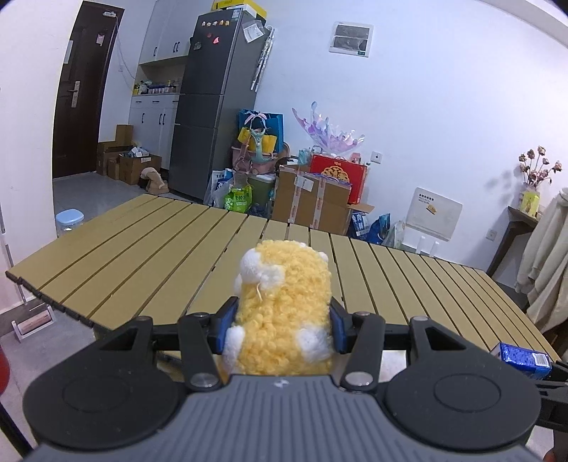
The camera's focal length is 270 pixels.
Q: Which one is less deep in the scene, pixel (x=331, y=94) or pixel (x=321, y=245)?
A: pixel (x=321, y=245)
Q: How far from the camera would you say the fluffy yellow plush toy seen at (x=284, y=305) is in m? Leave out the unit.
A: 0.12
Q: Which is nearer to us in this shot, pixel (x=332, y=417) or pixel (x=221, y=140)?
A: pixel (x=332, y=417)
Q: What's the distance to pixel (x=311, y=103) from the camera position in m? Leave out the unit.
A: 2.16
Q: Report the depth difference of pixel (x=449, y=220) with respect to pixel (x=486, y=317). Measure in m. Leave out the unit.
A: 1.43
